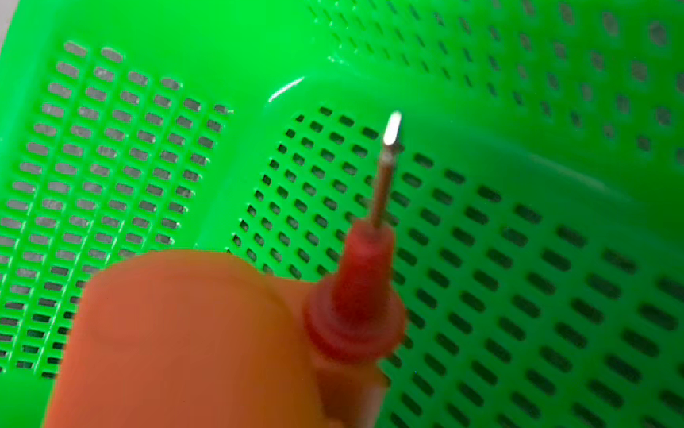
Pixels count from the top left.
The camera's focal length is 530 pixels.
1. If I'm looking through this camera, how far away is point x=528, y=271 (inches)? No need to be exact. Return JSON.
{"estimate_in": 6}
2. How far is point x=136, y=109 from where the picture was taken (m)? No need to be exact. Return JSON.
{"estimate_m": 0.21}
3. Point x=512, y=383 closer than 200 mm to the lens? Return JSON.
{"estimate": true}
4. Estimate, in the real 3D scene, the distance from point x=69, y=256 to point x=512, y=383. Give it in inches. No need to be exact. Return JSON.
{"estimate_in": 7}
